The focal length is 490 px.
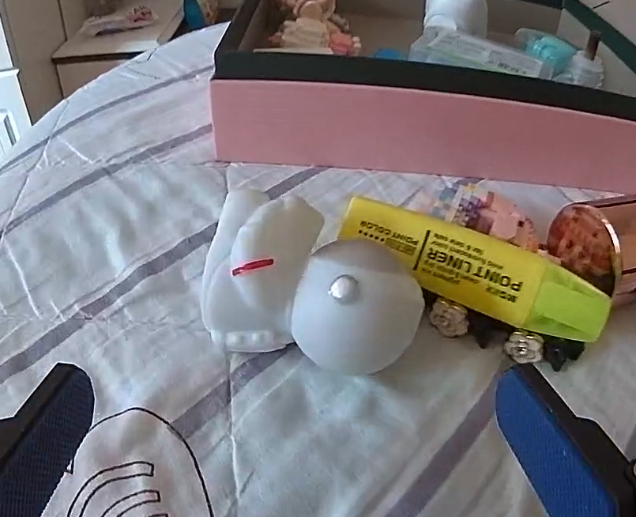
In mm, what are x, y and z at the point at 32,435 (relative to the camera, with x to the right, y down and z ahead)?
(-54, 35, 77)

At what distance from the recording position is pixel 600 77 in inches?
9.30

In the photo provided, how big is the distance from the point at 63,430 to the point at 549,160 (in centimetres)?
24.4

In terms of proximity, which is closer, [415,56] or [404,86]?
[404,86]

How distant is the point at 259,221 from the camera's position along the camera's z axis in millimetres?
145

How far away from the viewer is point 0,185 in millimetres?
216

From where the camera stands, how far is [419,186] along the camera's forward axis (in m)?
0.23

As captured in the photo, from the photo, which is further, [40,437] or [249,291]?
[249,291]

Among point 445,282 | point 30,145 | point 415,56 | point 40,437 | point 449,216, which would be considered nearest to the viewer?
point 40,437

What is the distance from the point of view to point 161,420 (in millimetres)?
142

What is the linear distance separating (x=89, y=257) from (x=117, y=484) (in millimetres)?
98

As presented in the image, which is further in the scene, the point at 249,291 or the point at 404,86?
the point at 404,86

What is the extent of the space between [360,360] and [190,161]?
0.15 m

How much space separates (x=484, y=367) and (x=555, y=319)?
30 millimetres

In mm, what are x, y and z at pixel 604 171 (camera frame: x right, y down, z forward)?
(161, -46, 235)

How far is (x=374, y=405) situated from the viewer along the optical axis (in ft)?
0.50

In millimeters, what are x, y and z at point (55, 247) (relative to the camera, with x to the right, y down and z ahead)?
(-113, -4, 188)

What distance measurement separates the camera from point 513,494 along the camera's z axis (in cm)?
13.1

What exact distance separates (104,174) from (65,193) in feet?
0.07

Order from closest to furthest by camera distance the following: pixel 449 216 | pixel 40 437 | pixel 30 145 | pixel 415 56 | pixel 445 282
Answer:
1. pixel 40 437
2. pixel 445 282
3. pixel 449 216
4. pixel 30 145
5. pixel 415 56

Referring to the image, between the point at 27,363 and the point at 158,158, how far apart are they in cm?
12.7

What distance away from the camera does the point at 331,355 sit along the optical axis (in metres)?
0.14

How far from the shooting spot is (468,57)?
0.27 meters
